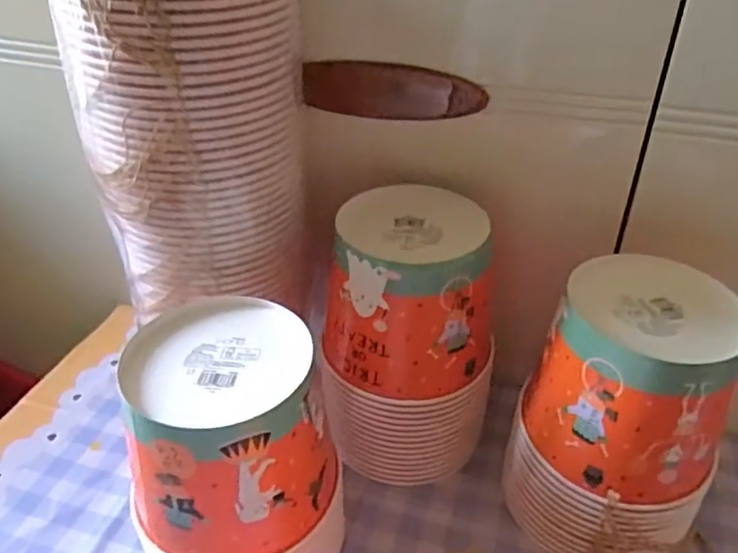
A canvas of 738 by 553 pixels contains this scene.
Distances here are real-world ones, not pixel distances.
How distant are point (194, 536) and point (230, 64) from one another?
0.329 m

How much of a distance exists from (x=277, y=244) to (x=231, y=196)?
66mm

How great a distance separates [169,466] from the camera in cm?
40.3

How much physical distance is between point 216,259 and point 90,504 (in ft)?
0.906

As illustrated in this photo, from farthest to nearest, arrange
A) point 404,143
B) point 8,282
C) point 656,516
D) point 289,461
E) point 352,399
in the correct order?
1. point 8,282
2. point 404,143
3. point 352,399
4. point 656,516
5. point 289,461

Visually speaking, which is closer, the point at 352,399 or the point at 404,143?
the point at 352,399

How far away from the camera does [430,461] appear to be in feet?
1.965

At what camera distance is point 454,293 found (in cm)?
49.3

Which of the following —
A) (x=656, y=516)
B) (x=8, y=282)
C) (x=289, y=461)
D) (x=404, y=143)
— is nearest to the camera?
(x=289, y=461)

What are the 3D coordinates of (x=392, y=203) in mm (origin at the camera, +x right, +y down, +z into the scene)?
(22, -65, 560)

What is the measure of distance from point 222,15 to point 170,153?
4.04 inches

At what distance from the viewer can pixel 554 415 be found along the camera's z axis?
1.600 feet

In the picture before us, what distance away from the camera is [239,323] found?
18.74 inches

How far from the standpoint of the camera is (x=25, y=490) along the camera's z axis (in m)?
0.604

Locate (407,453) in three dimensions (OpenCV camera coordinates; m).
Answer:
(0.036, 0.166, 0.586)

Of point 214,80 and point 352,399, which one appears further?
point 352,399

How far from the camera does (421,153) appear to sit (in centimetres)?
70.5

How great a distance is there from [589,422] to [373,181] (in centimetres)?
35.3

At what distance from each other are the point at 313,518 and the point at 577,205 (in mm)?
447

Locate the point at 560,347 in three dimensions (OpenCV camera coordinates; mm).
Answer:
(146, 54, 475)

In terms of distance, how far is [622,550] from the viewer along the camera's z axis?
0.500 meters

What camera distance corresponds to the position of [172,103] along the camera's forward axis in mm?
431

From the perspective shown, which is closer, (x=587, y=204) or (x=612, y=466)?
(x=612, y=466)
